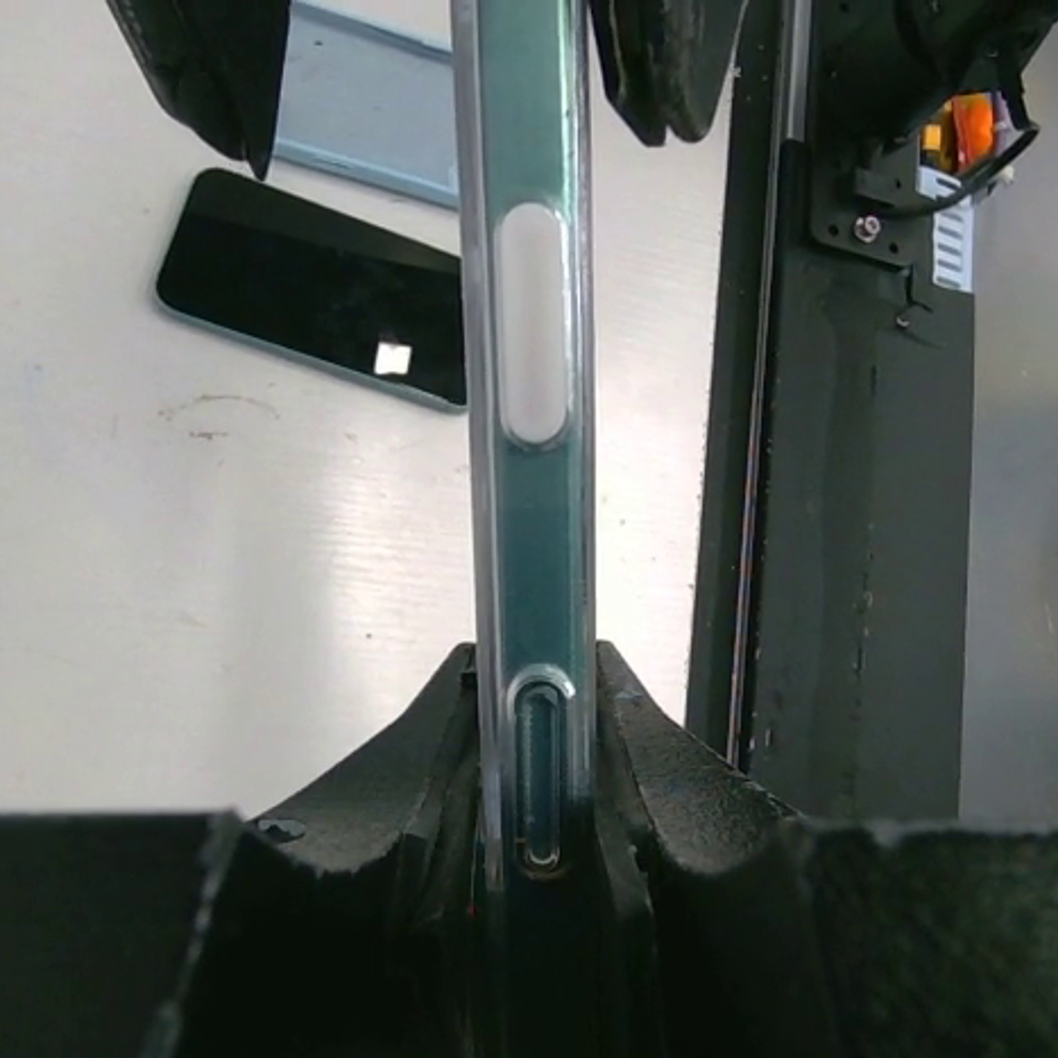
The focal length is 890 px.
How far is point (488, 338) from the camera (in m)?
0.082
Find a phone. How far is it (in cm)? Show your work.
Position in the image: (272, 270)
Edges: (304, 361), (356, 221)
Apparent size = √((356 − 304)² + (361 − 221)²) = 149 px
Real size ≈ 7.0 cm
Distance from the camera = focal length × real size ÷ apparent size = 890 × 7.0 ÷ 149 = 41.8 cm
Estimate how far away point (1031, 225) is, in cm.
53.0
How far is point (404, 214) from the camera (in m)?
0.413
